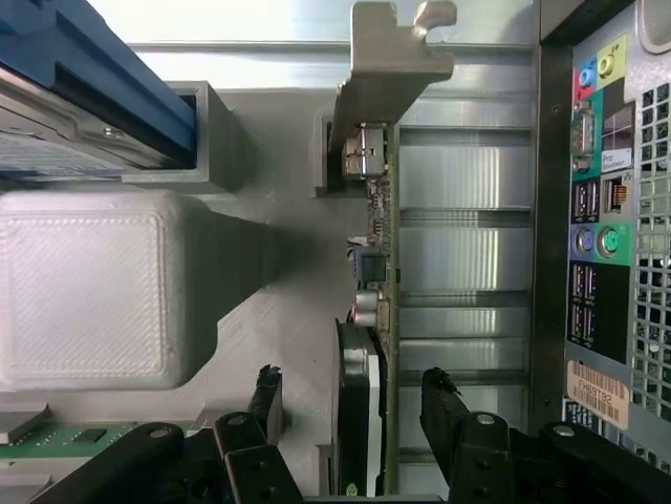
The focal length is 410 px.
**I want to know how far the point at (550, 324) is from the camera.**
I'd say 7.4 in.

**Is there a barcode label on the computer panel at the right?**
Yes, a barcode label is stuck on the panel.

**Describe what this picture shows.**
A black gripper reaches toward an upright circuit card with a metal bracket, with a computer's port panel on the right and a pale rounded block and a blue object on the left.

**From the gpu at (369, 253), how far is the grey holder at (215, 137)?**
I get 3.2 in.

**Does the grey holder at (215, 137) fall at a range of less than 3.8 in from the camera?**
nope

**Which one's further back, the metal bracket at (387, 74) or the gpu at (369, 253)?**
The gpu, it's more distant.

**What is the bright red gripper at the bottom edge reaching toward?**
The gripper is black, not red; it's reaching toward an upright circuit card.

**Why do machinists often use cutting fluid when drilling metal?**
It cools and lubricates the drill bit so that it cuts better and lasts longer.

